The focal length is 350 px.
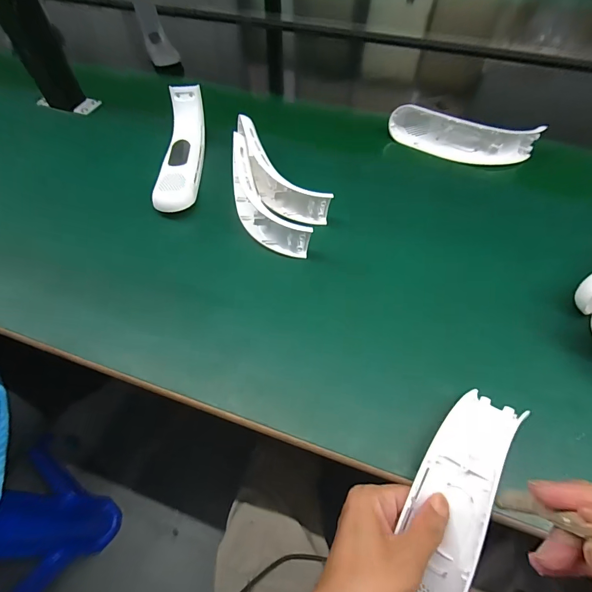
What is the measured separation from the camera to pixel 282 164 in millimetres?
472

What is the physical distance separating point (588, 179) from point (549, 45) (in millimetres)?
1374

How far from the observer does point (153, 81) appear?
2.193 feet

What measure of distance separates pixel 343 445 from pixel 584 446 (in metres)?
0.20

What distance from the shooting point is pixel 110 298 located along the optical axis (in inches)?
14.24

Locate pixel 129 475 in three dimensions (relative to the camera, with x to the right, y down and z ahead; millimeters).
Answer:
(-433, 466, 921)

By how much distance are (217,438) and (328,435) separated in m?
0.74

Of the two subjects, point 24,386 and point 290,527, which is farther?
point 24,386

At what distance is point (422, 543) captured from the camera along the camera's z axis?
0.758 feet

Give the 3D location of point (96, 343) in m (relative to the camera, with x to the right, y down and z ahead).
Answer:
(-0.190, 0.045, 0.336)

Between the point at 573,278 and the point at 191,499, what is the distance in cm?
93.6

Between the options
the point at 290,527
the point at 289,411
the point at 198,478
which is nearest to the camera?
the point at 289,411

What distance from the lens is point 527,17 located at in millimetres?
1450

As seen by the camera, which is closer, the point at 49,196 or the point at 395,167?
the point at 49,196

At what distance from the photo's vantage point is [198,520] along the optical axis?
0.89 metres

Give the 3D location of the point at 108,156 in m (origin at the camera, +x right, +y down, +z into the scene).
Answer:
(-0.272, -0.202, 0.512)

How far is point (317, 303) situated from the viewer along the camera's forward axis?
14.54 inches

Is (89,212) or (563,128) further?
(563,128)

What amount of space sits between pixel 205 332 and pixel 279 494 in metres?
0.32

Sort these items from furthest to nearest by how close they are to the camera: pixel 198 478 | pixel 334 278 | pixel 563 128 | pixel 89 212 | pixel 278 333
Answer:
pixel 563 128
pixel 198 478
pixel 89 212
pixel 334 278
pixel 278 333

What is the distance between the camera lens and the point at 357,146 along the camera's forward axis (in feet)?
1.93

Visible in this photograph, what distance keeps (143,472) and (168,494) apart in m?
0.09

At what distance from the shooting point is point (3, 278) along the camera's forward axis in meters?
0.38
